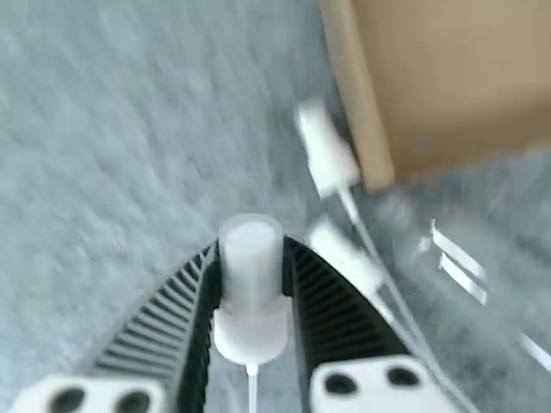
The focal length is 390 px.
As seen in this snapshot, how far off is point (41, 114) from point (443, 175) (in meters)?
0.238

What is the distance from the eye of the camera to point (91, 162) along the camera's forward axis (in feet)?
0.758

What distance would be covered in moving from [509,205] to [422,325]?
7.9 cm

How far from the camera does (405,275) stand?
209 millimetres

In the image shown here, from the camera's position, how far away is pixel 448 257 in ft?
0.679

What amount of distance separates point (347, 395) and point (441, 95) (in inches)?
7.45

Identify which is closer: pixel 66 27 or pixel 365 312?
pixel 365 312

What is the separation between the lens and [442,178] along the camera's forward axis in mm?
212

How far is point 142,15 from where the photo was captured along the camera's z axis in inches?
9.26

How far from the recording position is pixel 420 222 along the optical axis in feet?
0.686

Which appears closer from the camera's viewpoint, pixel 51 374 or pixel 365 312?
pixel 365 312

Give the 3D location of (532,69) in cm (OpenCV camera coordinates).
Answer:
(14.1, -7.6, 21.2)

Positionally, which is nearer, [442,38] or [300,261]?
[300,261]

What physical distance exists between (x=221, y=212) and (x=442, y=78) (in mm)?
144

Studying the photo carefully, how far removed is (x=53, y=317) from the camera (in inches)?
8.86

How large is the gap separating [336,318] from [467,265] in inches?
5.48

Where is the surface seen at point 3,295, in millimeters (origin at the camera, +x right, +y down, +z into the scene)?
(-160, 51, 229)

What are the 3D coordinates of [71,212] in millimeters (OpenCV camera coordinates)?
(-120, 2, 230)

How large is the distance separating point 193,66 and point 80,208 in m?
0.107

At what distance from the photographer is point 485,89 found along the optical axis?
214mm

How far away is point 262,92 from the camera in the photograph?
225 mm
